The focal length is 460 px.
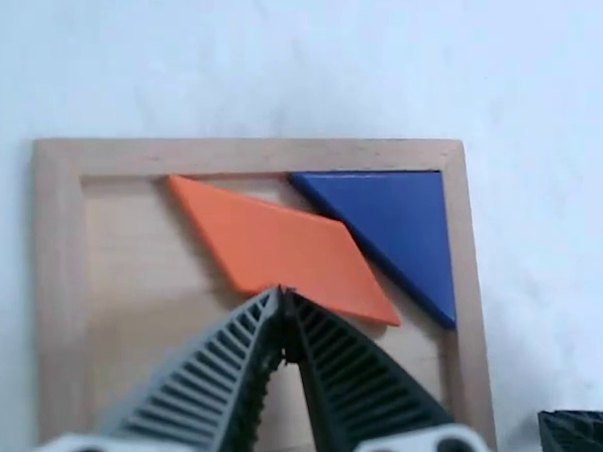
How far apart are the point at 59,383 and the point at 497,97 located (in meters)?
0.17

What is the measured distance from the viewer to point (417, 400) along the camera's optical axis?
0.09 meters

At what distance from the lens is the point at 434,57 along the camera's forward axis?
158 millimetres

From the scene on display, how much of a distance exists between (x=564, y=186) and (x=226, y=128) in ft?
0.41

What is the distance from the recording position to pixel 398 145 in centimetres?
15.1

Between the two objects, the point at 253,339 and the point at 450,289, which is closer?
the point at 253,339

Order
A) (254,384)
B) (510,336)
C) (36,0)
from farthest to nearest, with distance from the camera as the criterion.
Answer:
(510,336), (36,0), (254,384)

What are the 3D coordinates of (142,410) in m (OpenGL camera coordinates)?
(-0.030, -0.034, -0.087)

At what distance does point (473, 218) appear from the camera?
15.5 cm

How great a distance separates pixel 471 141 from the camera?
158mm

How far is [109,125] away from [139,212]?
2.5 cm

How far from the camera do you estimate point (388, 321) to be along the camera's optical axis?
0.14 m

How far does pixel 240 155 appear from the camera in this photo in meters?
0.14

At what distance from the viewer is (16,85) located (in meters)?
0.12

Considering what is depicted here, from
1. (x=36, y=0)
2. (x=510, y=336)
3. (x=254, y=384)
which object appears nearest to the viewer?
(x=254, y=384)

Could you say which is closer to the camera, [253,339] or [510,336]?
[253,339]

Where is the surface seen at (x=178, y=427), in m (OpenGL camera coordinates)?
(-0.022, -0.036, -0.084)

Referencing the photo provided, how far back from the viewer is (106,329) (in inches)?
4.93

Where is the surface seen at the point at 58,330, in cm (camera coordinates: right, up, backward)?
(-6.4, -2.7, -12.1)

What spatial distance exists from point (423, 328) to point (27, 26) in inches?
5.74

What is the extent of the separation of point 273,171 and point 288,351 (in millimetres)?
54

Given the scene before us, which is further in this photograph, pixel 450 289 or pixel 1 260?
pixel 450 289

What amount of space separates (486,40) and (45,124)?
14.7 centimetres
